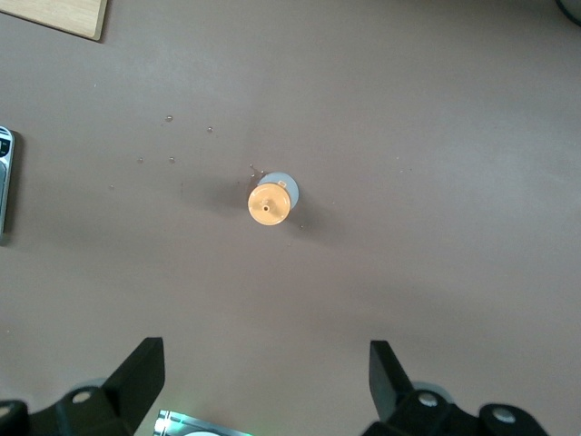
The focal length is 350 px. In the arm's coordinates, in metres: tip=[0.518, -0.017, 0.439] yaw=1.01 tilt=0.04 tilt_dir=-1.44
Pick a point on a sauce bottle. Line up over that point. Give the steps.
Sauce bottle: pixel (271, 200)
Spot straight below the gripper: (291, 218)
Offset right in the picture ~ -0.020 m
Offset up in the picture ~ 0.045 m
Picture right, in the arm's axes = (cos(yaw), sin(yaw)) = (cos(1.01), sin(1.01)) = (0.532, 0.847)
Picture up, in the arm's axes = (-sin(yaw), cos(yaw)) = (-0.847, 0.532)
Move = offset right * picture right + offset up * picture up = -0.020 * (0.532, 0.847) + 0.045 * (-0.847, 0.532) = (-0.049, 0.007) m
New position = tip + move = (0.518, -0.017) + (-0.049, 0.007) = (0.469, -0.010) m
Length of the move = sqrt((-0.049)**2 + 0.007**2) = 0.049 m
Lined up before the move (within 0.02 m)? 0.049 >= 0.02, so no
